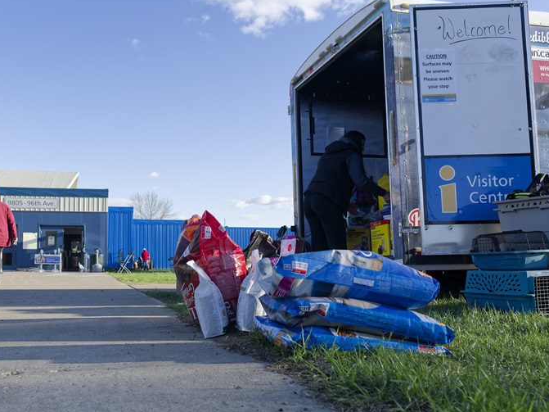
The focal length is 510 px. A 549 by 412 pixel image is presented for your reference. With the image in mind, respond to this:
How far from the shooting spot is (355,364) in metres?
2.52

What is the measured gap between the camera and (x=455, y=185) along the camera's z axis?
488cm

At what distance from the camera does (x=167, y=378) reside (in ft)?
8.54

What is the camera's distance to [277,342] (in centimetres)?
305

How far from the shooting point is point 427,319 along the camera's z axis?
302 cm

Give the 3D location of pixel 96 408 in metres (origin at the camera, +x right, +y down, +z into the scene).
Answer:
(-0.74, 0.84, 2.14)

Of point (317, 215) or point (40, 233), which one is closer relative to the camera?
point (317, 215)

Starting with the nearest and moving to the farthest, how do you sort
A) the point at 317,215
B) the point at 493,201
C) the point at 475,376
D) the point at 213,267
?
1. the point at 475,376
2. the point at 213,267
3. the point at 493,201
4. the point at 317,215

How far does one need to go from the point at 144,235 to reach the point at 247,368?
27285 millimetres

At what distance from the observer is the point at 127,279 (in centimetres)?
1296

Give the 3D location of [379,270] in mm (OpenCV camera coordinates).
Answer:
(623, 385, 3074)

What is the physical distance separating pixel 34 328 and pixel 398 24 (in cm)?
435

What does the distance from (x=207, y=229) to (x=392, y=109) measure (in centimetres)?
222

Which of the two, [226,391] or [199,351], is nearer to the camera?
[226,391]

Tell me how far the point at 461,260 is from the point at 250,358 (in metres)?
2.80

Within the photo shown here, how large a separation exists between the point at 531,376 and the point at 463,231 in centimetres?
265

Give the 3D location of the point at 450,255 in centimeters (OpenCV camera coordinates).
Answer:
(166, 46, 489)

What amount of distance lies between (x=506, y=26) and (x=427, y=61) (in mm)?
836

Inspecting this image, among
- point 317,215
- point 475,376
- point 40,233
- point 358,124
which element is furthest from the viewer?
point 40,233

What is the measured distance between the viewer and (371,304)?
9.91ft

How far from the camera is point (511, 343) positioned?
9.97ft

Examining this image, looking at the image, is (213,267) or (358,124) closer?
(213,267)

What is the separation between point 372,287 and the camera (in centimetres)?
304
